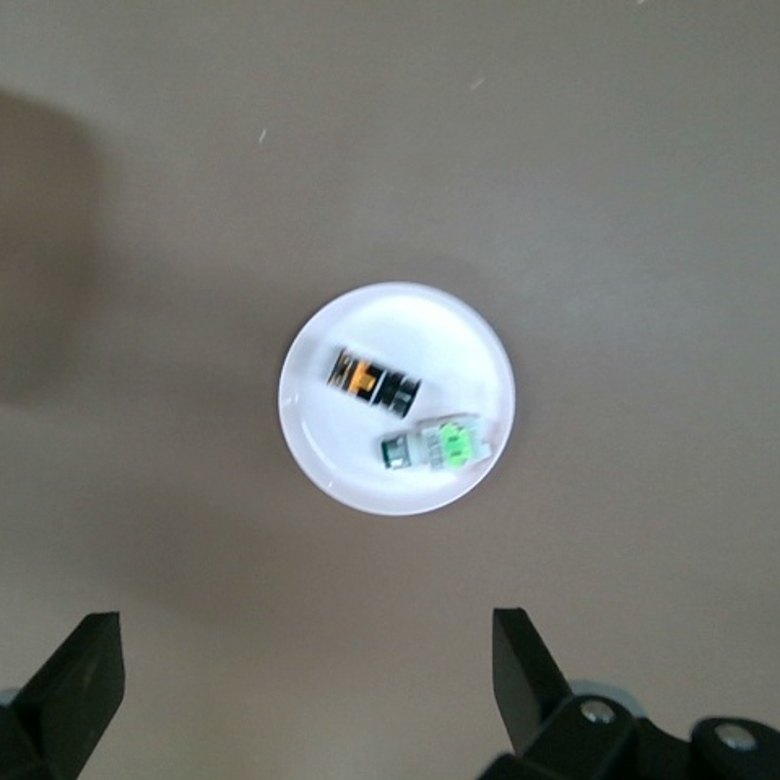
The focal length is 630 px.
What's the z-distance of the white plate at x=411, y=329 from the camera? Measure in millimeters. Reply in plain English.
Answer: The white plate at x=411, y=329 appears at a camera distance of 492 mm.
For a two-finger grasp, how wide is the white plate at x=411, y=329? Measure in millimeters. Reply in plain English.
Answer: Measured across, the white plate at x=411, y=329 comes to 184 mm.
